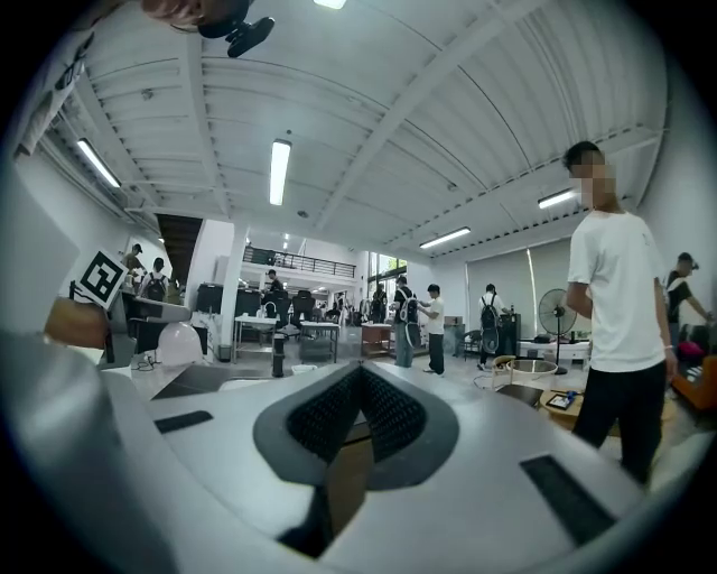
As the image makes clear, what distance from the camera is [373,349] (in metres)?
4.383

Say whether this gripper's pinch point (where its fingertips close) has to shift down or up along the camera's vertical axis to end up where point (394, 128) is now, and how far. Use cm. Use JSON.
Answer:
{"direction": "up", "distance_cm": 161.4}

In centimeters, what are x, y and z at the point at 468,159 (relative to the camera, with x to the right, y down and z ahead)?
(147.6, -163.7, 177.9)

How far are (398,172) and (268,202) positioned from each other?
2.624 meters

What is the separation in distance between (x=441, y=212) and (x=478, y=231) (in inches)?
54.55

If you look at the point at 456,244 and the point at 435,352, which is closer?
the point at 435,352

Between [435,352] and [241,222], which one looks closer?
[435,352]

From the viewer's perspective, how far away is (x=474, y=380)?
2.429 m

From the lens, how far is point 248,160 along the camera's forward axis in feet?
6.559

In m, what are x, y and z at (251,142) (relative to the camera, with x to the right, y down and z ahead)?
(-1.465, -1.864, 1.688)

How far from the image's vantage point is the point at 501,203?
2454 millimetres

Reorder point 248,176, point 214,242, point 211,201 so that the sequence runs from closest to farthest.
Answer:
point 248,176 < point 211,201 < point 214,242

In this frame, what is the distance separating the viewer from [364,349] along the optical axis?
4276 mm

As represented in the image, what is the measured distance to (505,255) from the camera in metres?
3.764

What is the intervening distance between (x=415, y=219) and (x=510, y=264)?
2.945m

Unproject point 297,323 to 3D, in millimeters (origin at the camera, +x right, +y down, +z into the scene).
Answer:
(-1541, 1059, 3996)

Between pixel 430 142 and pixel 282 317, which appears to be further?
pixel 282 317

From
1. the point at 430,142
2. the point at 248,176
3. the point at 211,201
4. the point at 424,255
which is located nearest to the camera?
the point at 430,142

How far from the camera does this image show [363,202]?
306.1 centimetres

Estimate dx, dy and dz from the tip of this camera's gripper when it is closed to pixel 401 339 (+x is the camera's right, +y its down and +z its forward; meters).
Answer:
(0.807, 1.067, 3.000)

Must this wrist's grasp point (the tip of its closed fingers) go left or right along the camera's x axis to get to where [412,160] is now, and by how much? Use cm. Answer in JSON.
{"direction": "right", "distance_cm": 73.2}

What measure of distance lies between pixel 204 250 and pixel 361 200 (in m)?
3.926

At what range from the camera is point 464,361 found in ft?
11.949

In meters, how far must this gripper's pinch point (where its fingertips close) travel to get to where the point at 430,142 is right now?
2.497

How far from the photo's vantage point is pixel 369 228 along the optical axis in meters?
4.091

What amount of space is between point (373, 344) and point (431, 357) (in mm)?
1796

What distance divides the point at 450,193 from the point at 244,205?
4186mm
